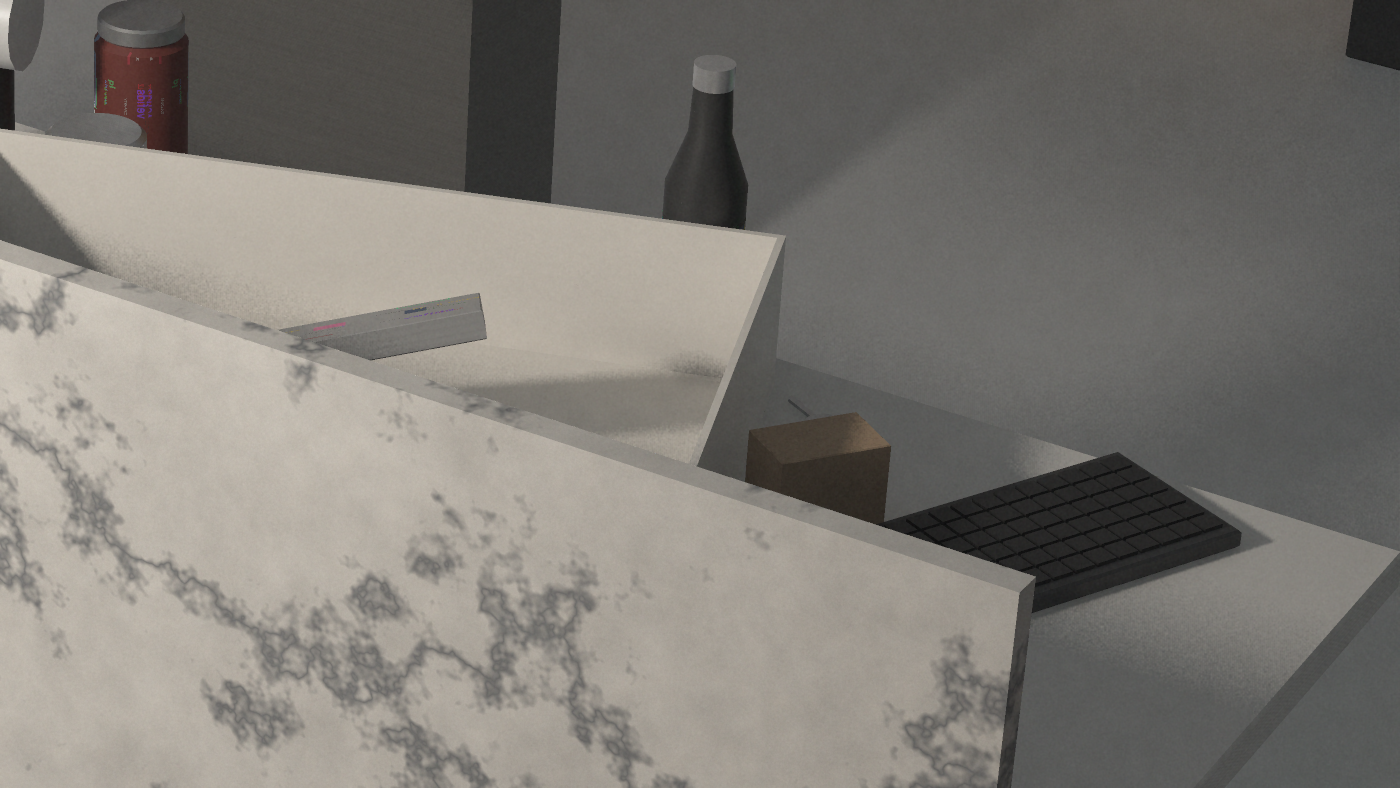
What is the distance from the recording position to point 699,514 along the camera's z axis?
2.225 metres

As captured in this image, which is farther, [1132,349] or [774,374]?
[1132,349]

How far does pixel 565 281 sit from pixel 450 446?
71.0 cm

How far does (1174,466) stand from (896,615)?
8.981ft

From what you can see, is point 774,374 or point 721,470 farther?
point 774,374

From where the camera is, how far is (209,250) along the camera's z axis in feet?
9.953

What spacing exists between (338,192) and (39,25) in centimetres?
30.7

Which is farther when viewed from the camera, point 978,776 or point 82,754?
point 82,754

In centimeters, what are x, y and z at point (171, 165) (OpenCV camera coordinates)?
(-38.1, -16.5, 300.8)

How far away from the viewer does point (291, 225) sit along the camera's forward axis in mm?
3012

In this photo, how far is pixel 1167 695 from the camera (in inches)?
104.74

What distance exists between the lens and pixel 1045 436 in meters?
4.931

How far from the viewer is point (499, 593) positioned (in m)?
2.316

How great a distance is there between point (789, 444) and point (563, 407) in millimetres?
232

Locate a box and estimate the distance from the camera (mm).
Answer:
(823, 464), 2771 mm

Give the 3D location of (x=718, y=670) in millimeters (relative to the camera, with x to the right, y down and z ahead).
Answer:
(10, 150, 2259)

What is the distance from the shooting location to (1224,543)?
2.826m

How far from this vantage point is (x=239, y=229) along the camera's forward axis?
118.96 inches
